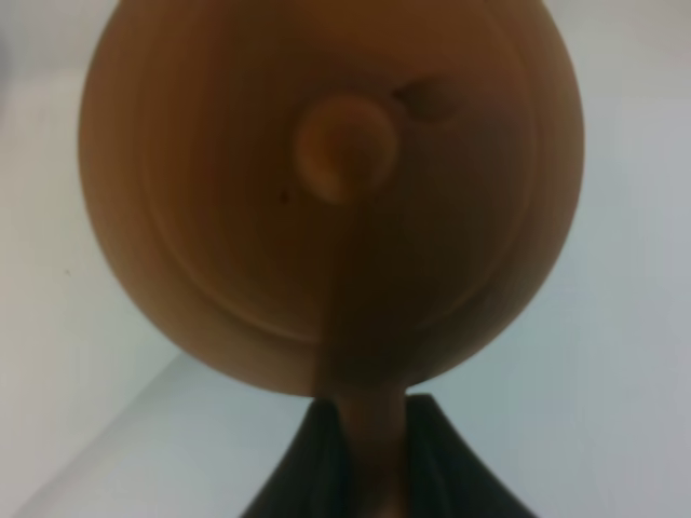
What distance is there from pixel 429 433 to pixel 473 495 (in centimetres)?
1.7

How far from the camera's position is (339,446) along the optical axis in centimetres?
9.9

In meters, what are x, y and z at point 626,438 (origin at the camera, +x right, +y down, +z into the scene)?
(0.134, 0.086, 0.319)

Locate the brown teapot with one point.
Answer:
[324,194]

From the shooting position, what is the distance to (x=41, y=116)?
0.21 metres

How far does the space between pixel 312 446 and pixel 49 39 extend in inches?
5.93

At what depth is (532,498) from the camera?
34.2 centimetres

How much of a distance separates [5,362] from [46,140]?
0.414 ft

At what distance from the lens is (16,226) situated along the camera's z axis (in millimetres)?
254

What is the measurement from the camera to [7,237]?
257 millimetres

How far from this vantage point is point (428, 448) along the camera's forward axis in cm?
9.5

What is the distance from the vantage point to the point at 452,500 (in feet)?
0.27

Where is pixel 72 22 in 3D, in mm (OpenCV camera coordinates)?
(-78, -67, 188)

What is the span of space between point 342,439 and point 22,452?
28.4 cm

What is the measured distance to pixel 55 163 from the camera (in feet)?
0.77
